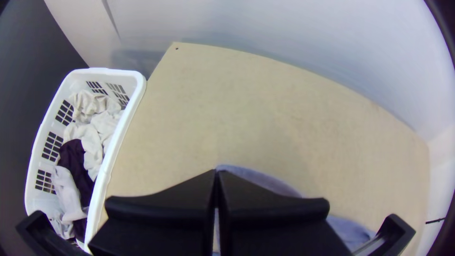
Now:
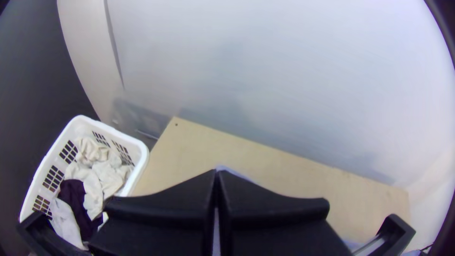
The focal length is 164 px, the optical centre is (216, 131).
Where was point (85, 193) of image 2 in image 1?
[84, 151]
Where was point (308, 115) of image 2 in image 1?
[327, 35]
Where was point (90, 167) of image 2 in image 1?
[89, 122]
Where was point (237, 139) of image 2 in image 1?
[250, 56]
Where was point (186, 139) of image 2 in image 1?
[189, 60]
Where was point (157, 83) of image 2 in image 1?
[152, 19]
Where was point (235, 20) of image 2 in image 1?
out of view
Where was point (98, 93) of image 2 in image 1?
[94, 53]
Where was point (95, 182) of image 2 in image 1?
[94, 136]
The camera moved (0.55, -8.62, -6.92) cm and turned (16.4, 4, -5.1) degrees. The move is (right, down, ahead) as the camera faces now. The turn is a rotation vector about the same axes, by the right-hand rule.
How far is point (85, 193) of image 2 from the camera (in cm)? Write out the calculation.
In image 1: (84, 151)
Lens distortion: too large to triangulate
Depth ≈ 39.6 cm
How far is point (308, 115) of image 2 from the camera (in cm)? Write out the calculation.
In image 1: (327, 35)
Lens distortion: too large to triangulate
Depth ≈ 46.0 cm
